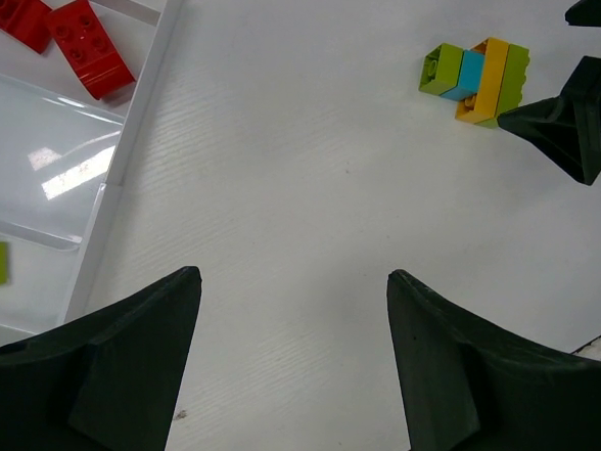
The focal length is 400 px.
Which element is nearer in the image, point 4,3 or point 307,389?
point 4,3

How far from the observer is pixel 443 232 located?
362mm

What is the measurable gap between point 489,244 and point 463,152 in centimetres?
8.9

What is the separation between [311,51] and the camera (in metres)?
0.334

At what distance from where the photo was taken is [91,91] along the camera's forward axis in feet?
0.911

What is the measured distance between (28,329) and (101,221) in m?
0.108

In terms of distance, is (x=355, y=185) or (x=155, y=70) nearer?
(x=155, y=70)

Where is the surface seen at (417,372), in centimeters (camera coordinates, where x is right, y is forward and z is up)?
(3.2, 10.8, -4.0)

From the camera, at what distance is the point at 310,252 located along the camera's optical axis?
13.51 inches

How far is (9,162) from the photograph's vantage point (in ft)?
0.976

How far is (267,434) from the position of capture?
1.138 ft

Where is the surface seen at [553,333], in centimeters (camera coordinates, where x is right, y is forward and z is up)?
(25.1, 38.7, -10.7)

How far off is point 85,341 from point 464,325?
81 mm

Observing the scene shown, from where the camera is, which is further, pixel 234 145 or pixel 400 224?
pixel 400 224

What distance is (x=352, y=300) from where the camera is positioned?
0.352m

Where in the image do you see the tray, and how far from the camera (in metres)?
(132, 132), 0.301 metres

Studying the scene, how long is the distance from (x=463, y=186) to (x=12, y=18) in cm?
37.1

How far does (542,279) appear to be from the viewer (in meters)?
0.382
